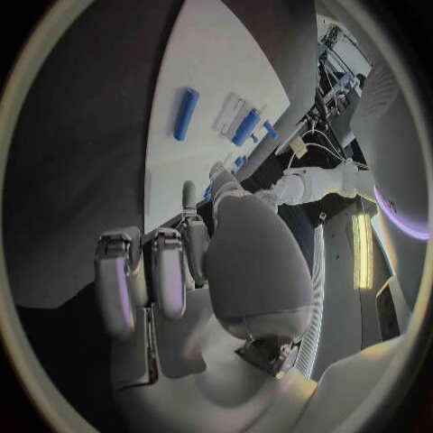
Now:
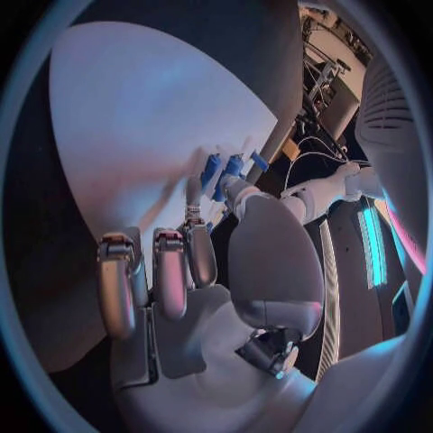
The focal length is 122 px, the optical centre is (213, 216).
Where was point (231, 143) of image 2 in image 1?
[252, 102]
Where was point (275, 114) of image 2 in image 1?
[289, 97]
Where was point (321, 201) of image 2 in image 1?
[319, 187]
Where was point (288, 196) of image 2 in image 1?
[290, 174]
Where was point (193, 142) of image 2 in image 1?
[231, 85]
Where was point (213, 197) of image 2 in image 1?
[233, 137]
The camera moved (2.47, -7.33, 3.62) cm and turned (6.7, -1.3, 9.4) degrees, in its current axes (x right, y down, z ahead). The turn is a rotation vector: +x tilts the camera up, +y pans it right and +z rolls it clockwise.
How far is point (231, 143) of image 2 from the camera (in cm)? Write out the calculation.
Match in image 1: (252, 102)
Lens distortion: too large to triangulate
Estimated depth ≈ 16.5 cm
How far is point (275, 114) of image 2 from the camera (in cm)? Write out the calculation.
Match in image 1: (289, 97)
Lens distortion: too large to triangulate
Estimated depth ≈ 22.9 cm
